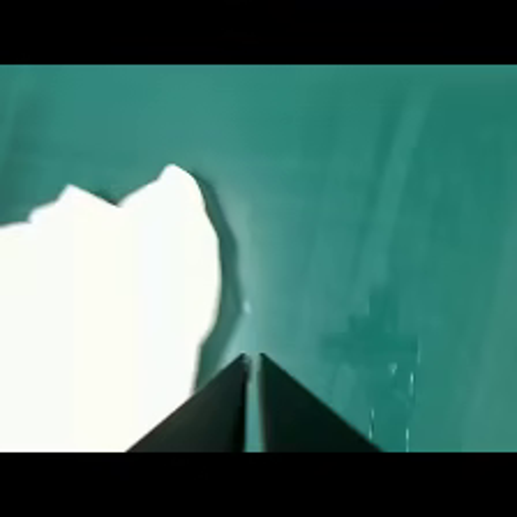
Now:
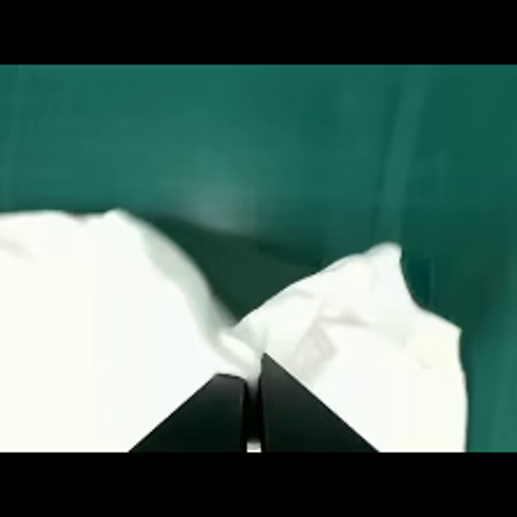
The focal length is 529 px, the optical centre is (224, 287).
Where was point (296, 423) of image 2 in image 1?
on the gripper
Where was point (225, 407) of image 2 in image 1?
on the gripper
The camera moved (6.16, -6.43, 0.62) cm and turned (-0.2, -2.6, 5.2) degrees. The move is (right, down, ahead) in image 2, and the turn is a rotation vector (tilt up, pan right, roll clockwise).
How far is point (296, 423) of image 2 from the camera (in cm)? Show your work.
Same point in image 1: it moves with the camera, so can't triangulate
Depth by eye ≈ 11.7 cm
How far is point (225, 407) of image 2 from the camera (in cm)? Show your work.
Same point in image 1: it moves with the camera, so can't triangulate
Depth by eye ≈ 12.6 cm
